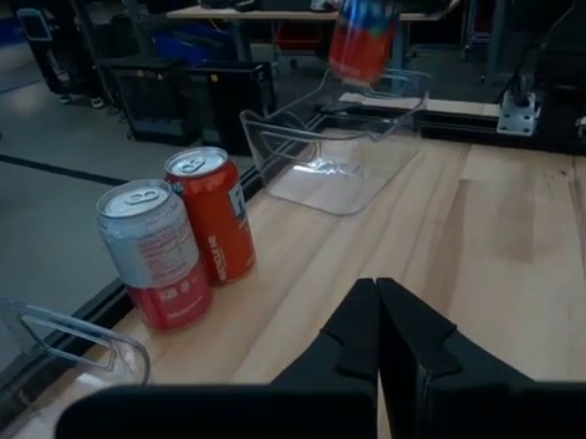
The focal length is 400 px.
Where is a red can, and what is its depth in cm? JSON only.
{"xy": [372, 41], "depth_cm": 41.8}
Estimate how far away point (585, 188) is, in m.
0.51
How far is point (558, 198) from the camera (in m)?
0.49
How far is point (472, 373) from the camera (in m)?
0.06
